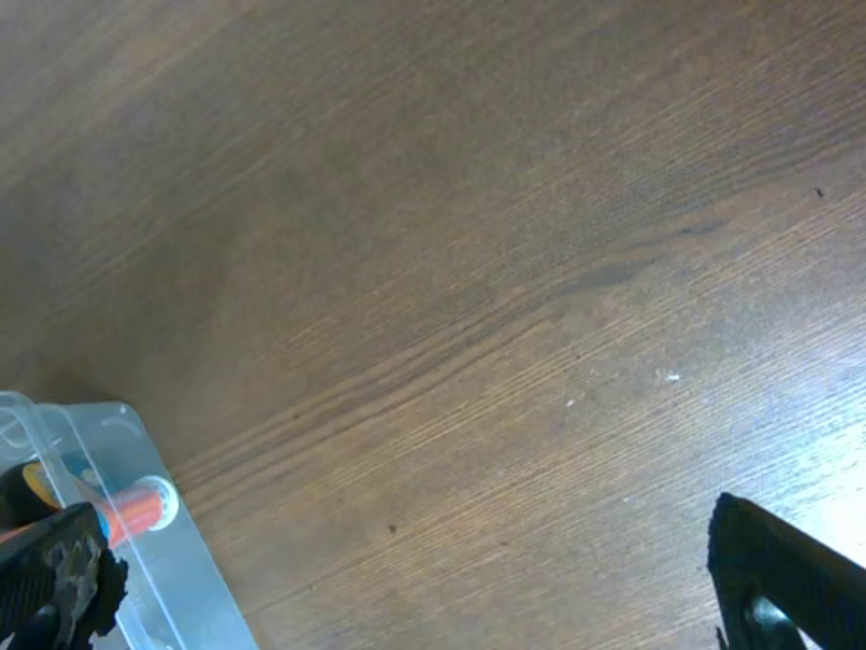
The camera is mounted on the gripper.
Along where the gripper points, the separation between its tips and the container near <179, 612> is 0.157m.
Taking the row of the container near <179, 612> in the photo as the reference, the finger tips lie above it.
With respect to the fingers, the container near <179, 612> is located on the left.
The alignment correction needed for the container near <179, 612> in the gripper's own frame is 0.116m to the left and 0.213m down.
